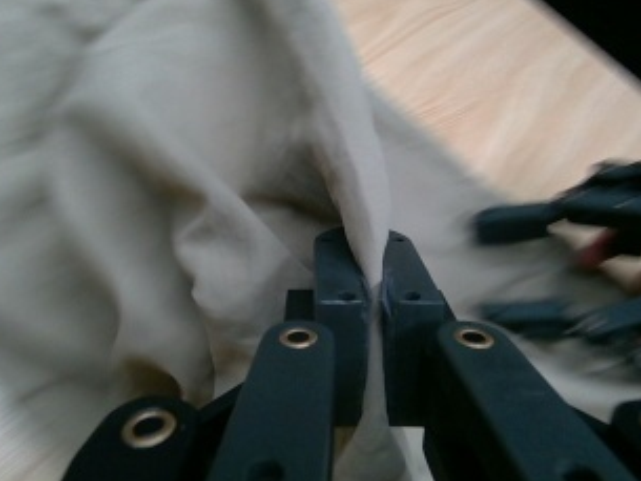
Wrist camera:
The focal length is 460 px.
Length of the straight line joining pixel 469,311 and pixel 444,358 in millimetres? It comes to 165 mm.
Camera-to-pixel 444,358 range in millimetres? I'd estimate 70 mm.
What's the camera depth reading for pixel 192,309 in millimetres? Around 170 mm.
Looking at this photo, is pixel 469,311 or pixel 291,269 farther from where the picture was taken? Probably pixel 469,311.
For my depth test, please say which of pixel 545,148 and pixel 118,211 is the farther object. The farther one is pixel 545,148.
